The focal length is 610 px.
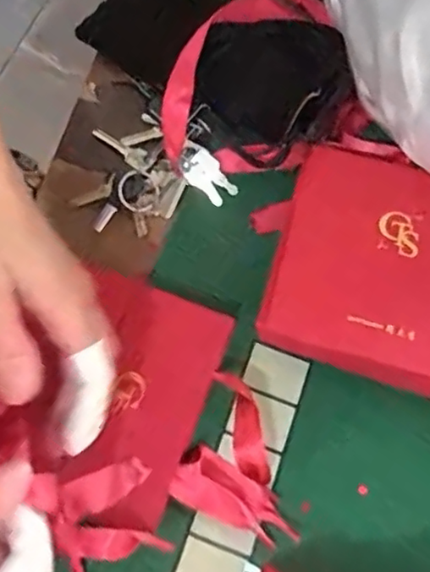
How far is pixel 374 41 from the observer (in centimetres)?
35.1

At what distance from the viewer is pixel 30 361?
305 mm

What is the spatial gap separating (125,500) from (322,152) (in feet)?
0.85

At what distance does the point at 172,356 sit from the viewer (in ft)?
1.34

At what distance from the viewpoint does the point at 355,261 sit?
15.71 inches

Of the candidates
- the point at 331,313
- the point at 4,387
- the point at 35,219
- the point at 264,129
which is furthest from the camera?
the point at 264,129

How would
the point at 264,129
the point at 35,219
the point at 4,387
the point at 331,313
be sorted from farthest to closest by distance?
the point at 264,129
the point at 331,313
the point at 35,219
the point at 4,387

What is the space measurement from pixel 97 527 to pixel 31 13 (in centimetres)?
95.1

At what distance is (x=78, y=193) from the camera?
45.4cm

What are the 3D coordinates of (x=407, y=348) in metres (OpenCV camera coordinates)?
(0.117, 0.036, 0.382)

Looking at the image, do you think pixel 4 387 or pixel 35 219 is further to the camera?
pixel 35 219

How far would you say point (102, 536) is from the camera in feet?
1.21

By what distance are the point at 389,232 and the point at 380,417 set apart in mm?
122

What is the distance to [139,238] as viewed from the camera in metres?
0.44

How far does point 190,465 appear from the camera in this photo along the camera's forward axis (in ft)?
1.28

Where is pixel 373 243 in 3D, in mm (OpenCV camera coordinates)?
(104, -29, 402)

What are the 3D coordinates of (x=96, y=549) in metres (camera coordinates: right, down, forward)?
(-0.068, 0.147, 0.371)

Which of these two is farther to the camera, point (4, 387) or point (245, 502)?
point (245, 502)

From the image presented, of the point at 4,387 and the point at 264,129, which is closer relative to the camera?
the point at 4,387

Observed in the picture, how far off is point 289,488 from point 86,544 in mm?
127

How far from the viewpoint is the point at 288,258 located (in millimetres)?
400

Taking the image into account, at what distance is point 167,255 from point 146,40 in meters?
0.17

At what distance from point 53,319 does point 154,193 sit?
0.15 metres
